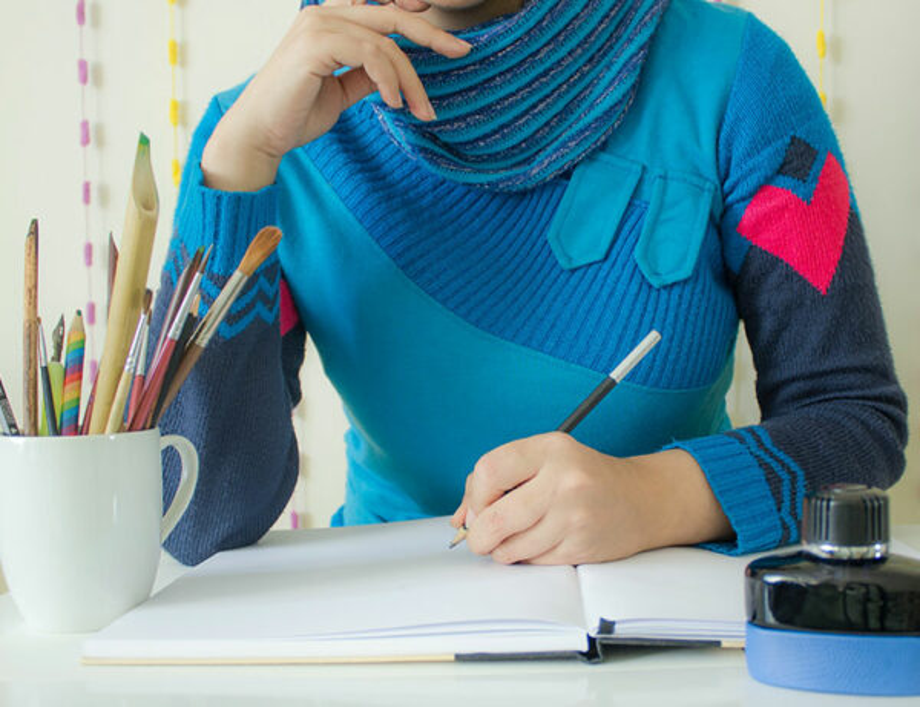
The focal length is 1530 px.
Prompt: the rainbow striped pencil @ (72, 376), width
[cm]
Response: About 0.9 cm.

Prompt: Checking: how far is the rainbow striped pencil @ (72, 376) from my camera right now in cm?
Response: Close to 80.8 cm.

Prompt: The open book @ (419, 601) — depth in cm?
Response: It's roughly 77.0 cm from the lens.

